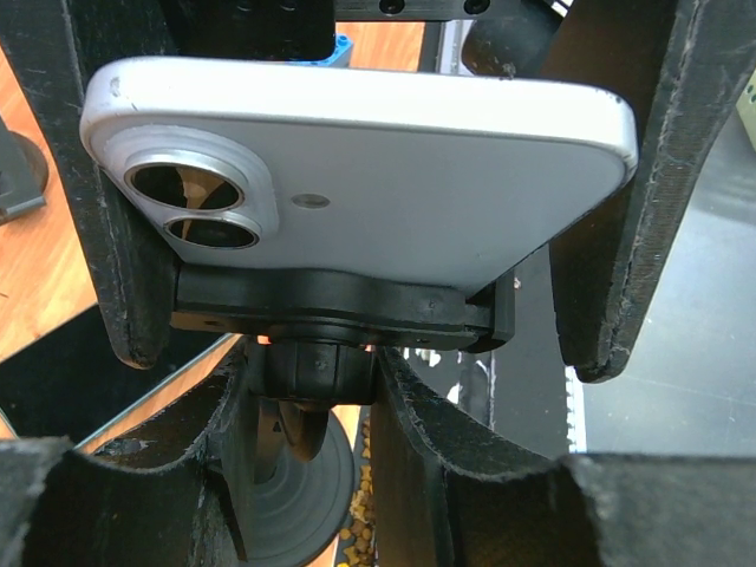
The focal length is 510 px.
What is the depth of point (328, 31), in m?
0.121
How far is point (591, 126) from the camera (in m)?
0.056
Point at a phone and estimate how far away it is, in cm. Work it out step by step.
Pixel: (391, 176)
Opposite edges: (95, 159), (610, 193)
Size in pixels = √((610 − 95)² + (193 − 159)²) = 516 px
True size ≈ 6.7 cm
Distance from the camera = focal length × true size / size in pixels = 510 × 6.7 / 516 = 6.6 cm
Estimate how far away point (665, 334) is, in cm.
39.2
